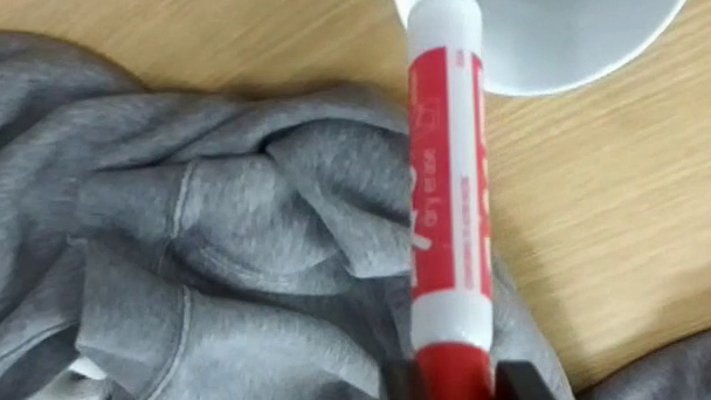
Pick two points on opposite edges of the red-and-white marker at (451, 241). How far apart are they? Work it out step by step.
True size ≈ 1.6 cm
Edge pixels: (413, 242), (490, 241)
Apparent size = √((490 − 413)² + (242 − 241)²) = 77 px
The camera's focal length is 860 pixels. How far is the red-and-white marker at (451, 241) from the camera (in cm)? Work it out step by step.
Distance = focal length × true size ÷ apparent size = 860 × 1.6 ÷ 77 = 17.9 cm
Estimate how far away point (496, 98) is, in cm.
38.9
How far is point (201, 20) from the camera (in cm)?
36.7
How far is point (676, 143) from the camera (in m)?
0.400
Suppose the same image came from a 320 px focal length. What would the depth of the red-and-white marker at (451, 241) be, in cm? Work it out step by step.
Distance = focal length × true size ÷ apparent size = 320 × 1.6 ÷ 77 = 6.6 cm
